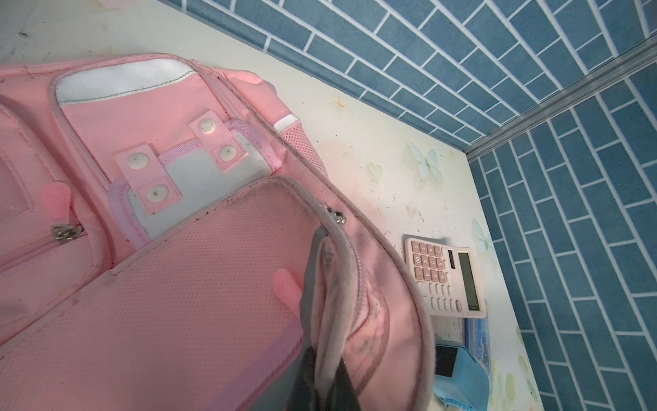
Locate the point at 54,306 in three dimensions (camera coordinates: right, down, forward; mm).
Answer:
(-190, 54, 164)

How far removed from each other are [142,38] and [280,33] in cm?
20.0

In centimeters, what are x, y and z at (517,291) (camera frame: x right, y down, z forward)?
(51.0, 16.2, 59.0)

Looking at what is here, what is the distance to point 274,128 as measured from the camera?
25.4 cm

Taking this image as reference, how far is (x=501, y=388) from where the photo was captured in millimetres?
431

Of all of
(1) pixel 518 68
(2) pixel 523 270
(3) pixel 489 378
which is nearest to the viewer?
(3) pixel 489 378

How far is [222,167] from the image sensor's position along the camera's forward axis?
228mm

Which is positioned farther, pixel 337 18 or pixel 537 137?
pixel 537 137

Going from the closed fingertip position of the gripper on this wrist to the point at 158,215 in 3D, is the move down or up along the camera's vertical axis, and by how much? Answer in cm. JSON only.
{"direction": "up", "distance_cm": 5.8}

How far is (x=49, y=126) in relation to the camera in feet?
0.646

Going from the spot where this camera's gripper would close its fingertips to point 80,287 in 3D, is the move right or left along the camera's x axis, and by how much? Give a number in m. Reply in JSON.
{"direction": "left", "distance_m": 0.179}

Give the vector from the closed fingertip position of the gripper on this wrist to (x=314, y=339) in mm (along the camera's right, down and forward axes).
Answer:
(-1, -5, 3)

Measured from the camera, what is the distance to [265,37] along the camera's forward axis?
1.269 ft

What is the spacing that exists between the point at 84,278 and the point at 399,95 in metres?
0.580

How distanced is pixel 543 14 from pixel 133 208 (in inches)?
25.51

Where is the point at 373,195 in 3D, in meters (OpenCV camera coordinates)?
(0.095, -0.046, 0.406)

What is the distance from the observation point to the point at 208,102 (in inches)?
10.06

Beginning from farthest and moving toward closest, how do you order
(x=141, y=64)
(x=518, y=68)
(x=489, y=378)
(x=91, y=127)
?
(x=518, y=68)
(x=489, y=378)
(x=141, y=64)
(x=91, y=127)

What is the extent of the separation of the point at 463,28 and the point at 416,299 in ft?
1.613

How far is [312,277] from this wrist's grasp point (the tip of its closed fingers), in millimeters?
33

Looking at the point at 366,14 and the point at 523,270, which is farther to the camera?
the point at 523,270

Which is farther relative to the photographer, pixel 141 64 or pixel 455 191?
pixel 455 191

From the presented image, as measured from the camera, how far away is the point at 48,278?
0.168 metres

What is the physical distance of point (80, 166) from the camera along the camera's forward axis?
191 millimetres

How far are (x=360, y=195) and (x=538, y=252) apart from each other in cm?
51.0

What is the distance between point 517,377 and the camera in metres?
0.472

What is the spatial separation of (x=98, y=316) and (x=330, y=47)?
1.528 feet
